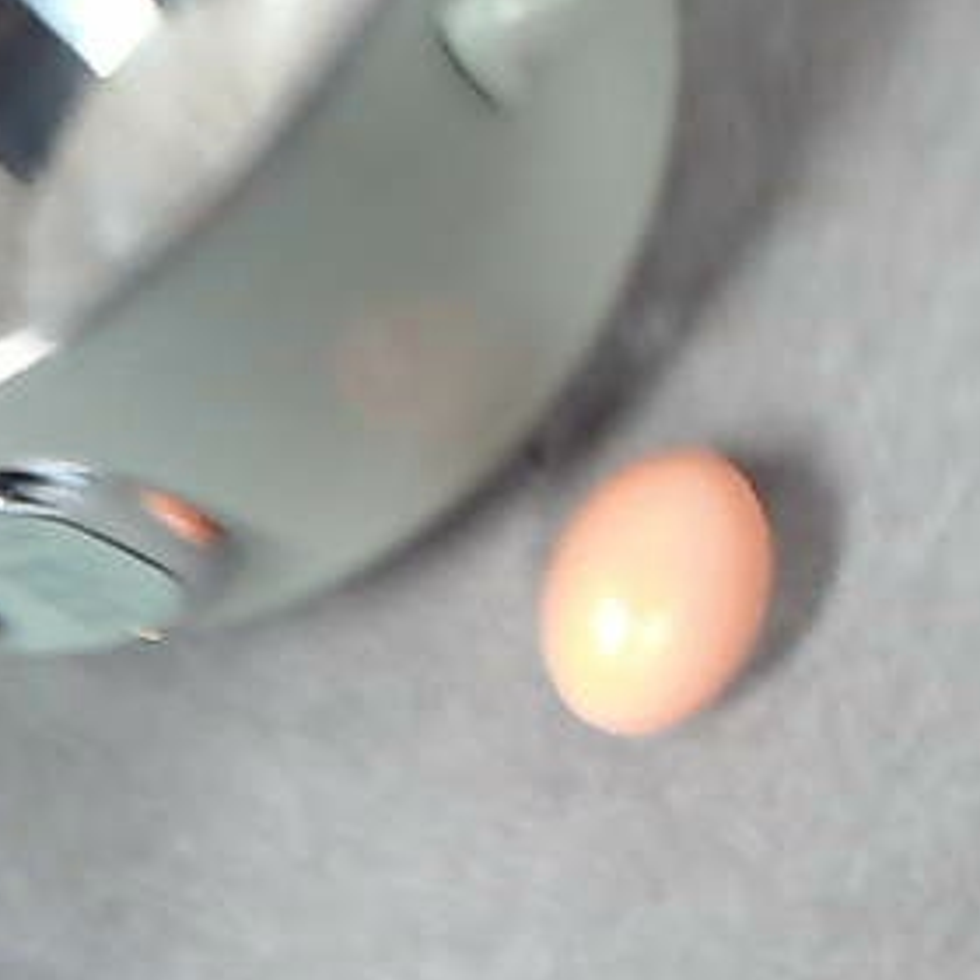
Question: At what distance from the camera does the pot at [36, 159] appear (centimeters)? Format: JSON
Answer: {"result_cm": 40.8}

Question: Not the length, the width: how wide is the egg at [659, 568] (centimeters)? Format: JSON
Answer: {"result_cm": 4.4}

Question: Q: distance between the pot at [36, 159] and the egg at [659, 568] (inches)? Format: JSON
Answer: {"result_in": 8.4}

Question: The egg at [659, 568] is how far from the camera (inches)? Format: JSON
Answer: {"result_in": 11.9}

